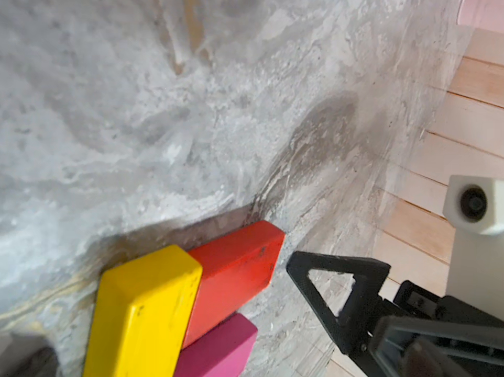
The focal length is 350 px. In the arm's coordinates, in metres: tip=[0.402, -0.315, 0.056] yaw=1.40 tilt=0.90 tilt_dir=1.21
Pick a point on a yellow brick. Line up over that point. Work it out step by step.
Yellow brick: pixel (146, 293)
Spot straight below the gripper: (173, 305)
Error right in the picture ≈ -0.007 m
Error up in the picture ≈ 0.012 m
Picture right, in the arm's axes = (cos(yaw), sin(yaw)) = (cos(1.40), sin(1.40)) = (0.170, 0.985)
Picture up, in the arm's axes = (-sin(yaw), cos(yaw)) = (-0.985, 0.170)
Move = error right × picture right + error up × picture up = -0.007 × (0.170, 0.985) + 0.012 × (-0.985, 0.170) = (-0.013, -0.005) m
New position = tip + move = (0.402, -0.315) + (-0.013, -0.005) = (0.389, -0.320) m
Distance to move = √((-0.013)² + (-0.005)²) = 0.014 m
Already lined up (within 0.02 m)? 0.014 < 0.02, so yes
